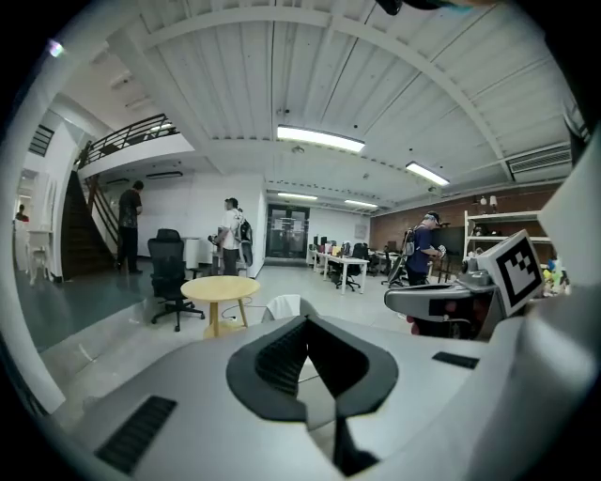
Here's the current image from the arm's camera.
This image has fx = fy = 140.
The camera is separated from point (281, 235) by 18.0 ft.
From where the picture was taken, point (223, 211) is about 10.6 ft away.
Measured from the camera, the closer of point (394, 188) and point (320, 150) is point (320, 150).
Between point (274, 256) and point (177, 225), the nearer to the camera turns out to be point (177, 225).
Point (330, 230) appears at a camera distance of 18.1 ft.
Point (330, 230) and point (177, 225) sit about 16.5 ft from each other.
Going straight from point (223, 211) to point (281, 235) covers 8.5 ft.
